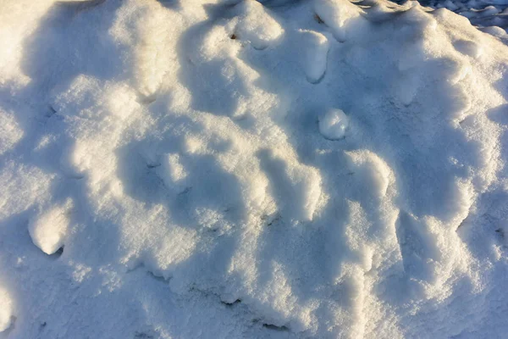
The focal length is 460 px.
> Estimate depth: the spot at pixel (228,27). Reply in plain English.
Roughly 1.68 m.
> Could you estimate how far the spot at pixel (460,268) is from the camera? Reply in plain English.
The camera is 1.56 m from the spot at pixel (460,268).
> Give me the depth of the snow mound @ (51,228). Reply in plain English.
About 1.52 m from the camera.
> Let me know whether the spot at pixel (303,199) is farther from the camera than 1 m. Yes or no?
Yes
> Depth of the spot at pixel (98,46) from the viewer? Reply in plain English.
That's 1.64 m.
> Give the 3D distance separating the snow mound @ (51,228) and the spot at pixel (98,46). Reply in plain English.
0.65 m
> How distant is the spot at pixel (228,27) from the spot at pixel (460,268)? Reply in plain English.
Around 1.16 m.
